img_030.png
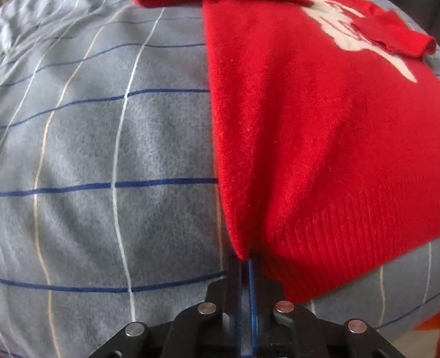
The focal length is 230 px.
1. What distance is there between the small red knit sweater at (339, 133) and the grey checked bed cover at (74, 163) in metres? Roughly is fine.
I'd say 0.13 m.
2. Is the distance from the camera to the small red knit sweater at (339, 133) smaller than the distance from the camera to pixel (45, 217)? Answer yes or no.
No
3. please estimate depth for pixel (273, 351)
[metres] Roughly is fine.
It's 0.06 m away.
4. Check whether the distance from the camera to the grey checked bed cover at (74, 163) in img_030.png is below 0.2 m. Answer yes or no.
Yes
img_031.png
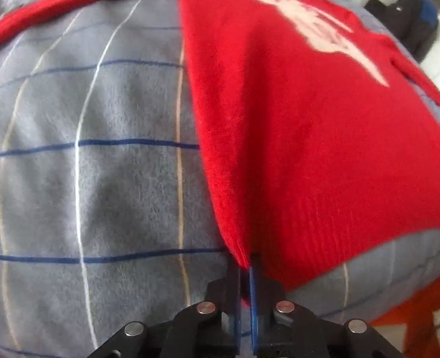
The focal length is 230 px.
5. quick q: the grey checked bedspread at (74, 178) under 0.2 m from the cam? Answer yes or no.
Yes
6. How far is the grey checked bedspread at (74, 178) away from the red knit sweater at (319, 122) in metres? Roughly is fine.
~0.15 m
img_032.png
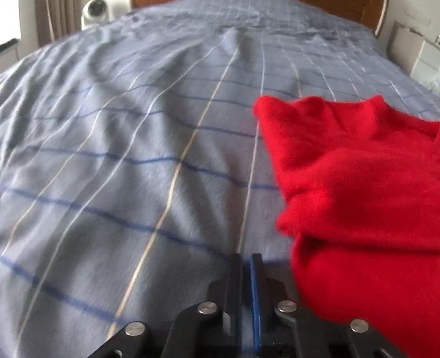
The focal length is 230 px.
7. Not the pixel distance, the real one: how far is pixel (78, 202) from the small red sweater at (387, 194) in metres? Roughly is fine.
Straight line: 0.21 m.
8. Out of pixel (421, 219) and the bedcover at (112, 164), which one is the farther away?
The bedcover at (112, 164) sits farther back.
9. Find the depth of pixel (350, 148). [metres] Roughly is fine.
Somewhere near 0.16 m.
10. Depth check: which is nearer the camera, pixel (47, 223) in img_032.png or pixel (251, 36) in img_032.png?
Pixel (47, 223) in img_032.png is closer.
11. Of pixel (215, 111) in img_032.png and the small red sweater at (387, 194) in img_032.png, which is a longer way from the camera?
Pixel (215, 111) in img_032.png is more distant.
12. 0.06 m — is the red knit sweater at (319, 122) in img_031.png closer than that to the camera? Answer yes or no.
No
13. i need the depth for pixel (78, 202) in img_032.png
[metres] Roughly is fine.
Roughly 0.13 m.
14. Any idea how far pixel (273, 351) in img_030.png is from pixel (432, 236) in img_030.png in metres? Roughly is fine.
Roughly 0.13 m in a straight line.
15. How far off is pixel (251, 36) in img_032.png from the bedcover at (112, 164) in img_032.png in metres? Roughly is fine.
Somewhere around 0.57 m.
